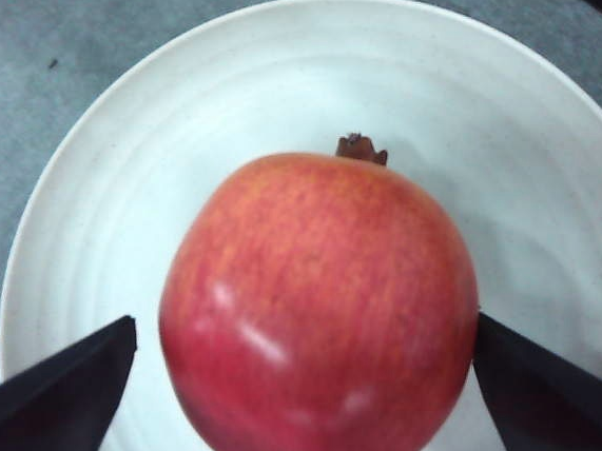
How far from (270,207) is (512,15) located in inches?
4.83

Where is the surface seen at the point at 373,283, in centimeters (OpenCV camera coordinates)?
(1.4, 1.1, 8.9)

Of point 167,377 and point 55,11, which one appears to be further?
point 55,11

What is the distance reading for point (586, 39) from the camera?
0.512 feet

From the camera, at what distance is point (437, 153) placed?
15.8cm

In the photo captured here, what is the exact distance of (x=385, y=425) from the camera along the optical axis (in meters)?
0.09

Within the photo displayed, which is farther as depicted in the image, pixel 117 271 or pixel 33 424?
pixel 117 271

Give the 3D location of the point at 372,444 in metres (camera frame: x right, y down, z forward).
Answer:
(0.013, 0.041, 0.090)

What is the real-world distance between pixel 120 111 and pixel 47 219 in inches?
1.71

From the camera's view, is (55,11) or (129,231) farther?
(55,11)

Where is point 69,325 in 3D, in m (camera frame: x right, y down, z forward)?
(-0.078, 0.034, 0.163)

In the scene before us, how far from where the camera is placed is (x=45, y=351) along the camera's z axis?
0.522 ft

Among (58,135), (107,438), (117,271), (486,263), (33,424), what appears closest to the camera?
(33,424)

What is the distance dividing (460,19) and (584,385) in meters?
0.10

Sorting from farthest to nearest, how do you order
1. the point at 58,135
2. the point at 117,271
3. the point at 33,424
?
the point at 58,135 > the point at 117,271 > the point at 33,424

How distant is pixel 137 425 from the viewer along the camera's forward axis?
15.7 centimetres

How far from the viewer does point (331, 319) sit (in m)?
0.09

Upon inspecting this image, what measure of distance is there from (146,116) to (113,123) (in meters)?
0.01

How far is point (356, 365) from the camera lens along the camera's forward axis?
3.41 inches

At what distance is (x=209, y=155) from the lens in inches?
6.83

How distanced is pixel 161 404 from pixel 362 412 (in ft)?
0.31

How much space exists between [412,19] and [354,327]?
10.3 centimetres

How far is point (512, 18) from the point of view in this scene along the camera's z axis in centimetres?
16.2
